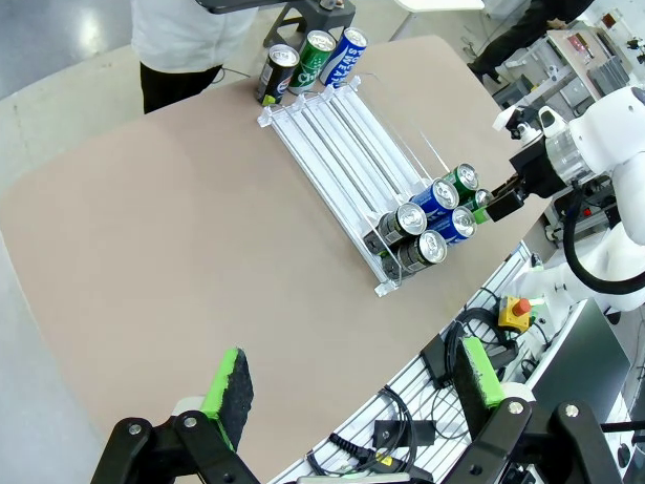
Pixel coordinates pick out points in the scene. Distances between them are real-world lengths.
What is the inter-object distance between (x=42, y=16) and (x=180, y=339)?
2.146m

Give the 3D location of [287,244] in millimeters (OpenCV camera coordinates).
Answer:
(-55, 3, 604)

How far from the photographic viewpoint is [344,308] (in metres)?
0.607

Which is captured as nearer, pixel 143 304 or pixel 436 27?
pixel 143 304

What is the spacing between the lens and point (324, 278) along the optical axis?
61.0 cm

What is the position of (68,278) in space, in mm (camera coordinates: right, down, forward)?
(-363, 52, 458)

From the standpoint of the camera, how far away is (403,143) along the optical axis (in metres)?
0.770

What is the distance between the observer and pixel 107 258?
489 millimetres

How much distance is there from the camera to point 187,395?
47.7cm

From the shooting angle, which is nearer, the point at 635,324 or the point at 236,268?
the point at 236,268

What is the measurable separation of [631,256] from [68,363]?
3.543 ft

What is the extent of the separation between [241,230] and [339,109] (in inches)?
12.80

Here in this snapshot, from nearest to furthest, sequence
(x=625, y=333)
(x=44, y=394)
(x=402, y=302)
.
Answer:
1. (x=402, y=302)
2. (x=44, y=394)
3. (x=625, y=333)

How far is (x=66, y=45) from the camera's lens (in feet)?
4.702

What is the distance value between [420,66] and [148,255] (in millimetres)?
786

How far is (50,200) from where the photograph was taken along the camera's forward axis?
474 mm

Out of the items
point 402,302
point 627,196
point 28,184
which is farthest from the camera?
point 402,302

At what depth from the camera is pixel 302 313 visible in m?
0.579

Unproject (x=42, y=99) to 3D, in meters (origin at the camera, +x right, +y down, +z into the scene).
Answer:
(-1.293, -0.662, 1.326)

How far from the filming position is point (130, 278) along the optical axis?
0.495m

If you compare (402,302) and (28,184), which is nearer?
(28,184)

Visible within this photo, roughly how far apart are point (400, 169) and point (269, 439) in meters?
0.543

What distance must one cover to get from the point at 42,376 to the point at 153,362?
953 millimetres
